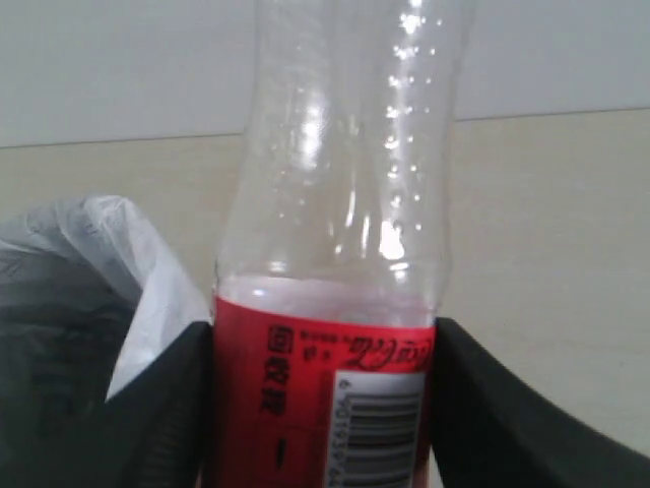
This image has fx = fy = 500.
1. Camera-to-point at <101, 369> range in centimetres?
48 cm
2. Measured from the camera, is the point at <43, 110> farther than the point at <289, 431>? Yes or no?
Yes
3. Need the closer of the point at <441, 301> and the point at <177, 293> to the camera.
The point at <177, 293>
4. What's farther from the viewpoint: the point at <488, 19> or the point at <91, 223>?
The point at <488, 19>
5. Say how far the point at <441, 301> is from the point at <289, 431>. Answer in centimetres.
41 cm
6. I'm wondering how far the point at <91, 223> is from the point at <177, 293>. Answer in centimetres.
9 cm
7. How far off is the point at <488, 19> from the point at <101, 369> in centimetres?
47 cm
